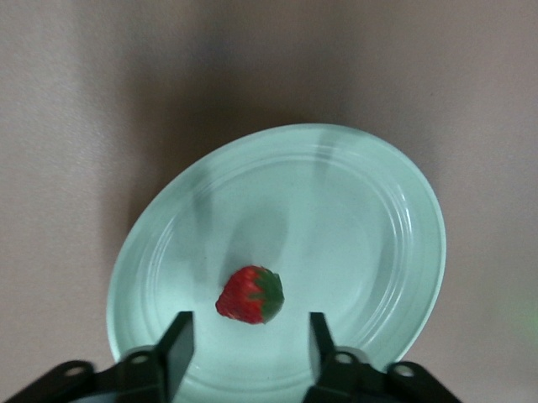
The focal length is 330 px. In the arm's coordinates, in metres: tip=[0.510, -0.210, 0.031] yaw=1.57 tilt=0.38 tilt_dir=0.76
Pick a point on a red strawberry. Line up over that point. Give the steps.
Red strawberry: pixel (250, 298)
Spot straight below the gripper: (247, 315)
Error right in the image ≈ 0.003 m
Error up in the image ≈ 0.008 m
Image right, in the arm's axes = (cos(yaw), sin(yaw)) = (cos(1.57), sin(1.57)) = (0.001, 1.000)
Image up, in the arm's axes = (-sin(yaw), cos(yaw)) = (-1.000, 0.001)
Move = error right * image right + error up * image up = 0.003 * (0.001, 1.000) + 0.008 * (-1.000, 0.001) = (-0.008, 0.003) m
New position = tip + move = (0.510, -0.210) + (-0.008, 0.003) = (0.502, -0.207) m
Distance to move = sqrt((-0.008)^2 + 0.003^2) = 0.009 m
Lined up before moving (within 0.02 m)? 0.009 < 0.02, so yes
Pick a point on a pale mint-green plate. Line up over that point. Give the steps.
Pale mint-green plate: pixel (322, 205)
Spot straight below the gripper: (247, 315)
Error right in the image ≈ 0.053 m
Error up in the image ≈ 0.047 m
Image right, in the arm's axes = (cos(yaw), sin(yaw)) = (cos(1.57), sin(1.57)) = (0.001, 1.000)
Image up, in the arm's axes = (-sin(yaw), cos(yaw)) = (-1.000, 0.001)
Move = error right * image right + error up * image up = 0.053 * (0.001, 1.000) + 0.047 * (-1.000, 0.001) = (-0.047, 0.053) m
New position = tip + move = (0.510, -0.210) + (-0.047, 0.053) = (0.463, -0.157) m
Distance to move = sqrt((-0.047)^2 + 0.053^2) = 0.071 m
Lined up before moving (within 0.02 m)? 0.071 >= 0.02, so no
